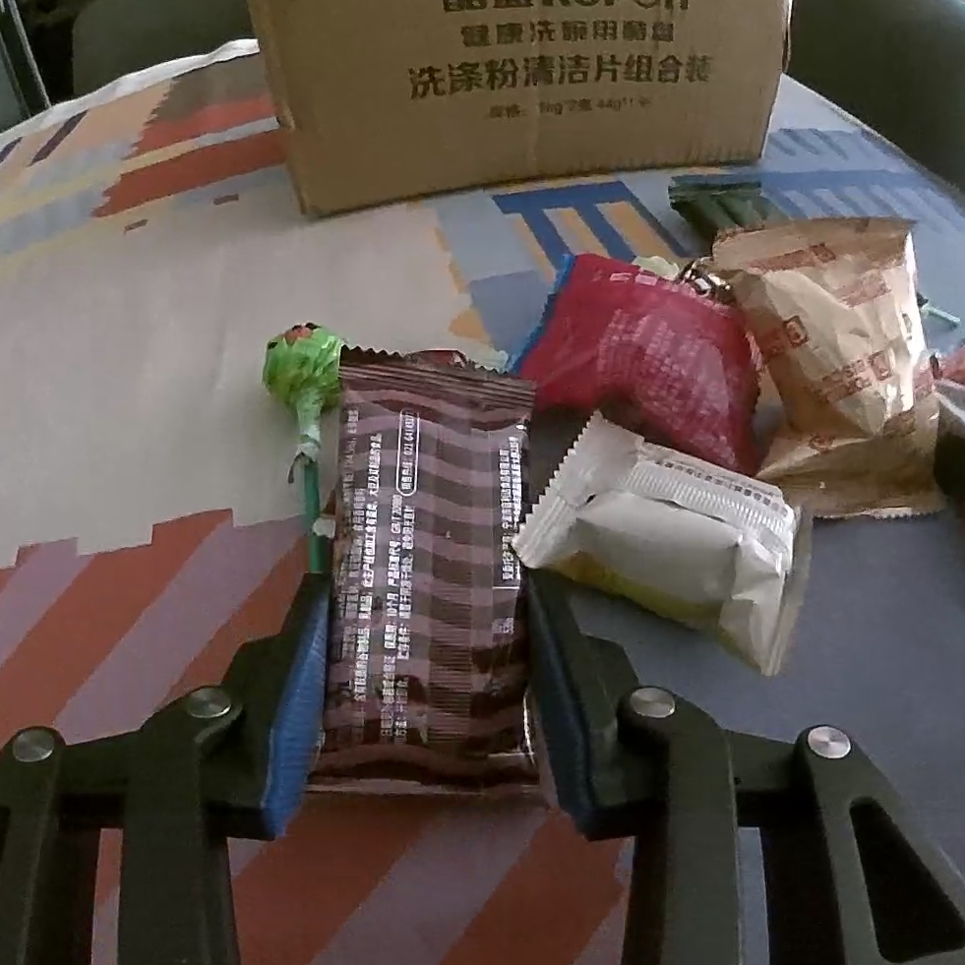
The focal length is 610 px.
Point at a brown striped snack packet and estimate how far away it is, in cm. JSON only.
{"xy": [427, 649], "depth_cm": 10.4}
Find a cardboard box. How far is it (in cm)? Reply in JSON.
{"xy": [460, 14], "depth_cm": 18.0}
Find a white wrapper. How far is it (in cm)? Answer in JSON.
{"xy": [662, 529], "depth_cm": 11.1}
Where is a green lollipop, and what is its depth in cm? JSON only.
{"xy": [301, 360], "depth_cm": 15.7}
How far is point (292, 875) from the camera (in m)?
0.10
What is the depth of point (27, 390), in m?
0.20
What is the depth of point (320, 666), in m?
0.10
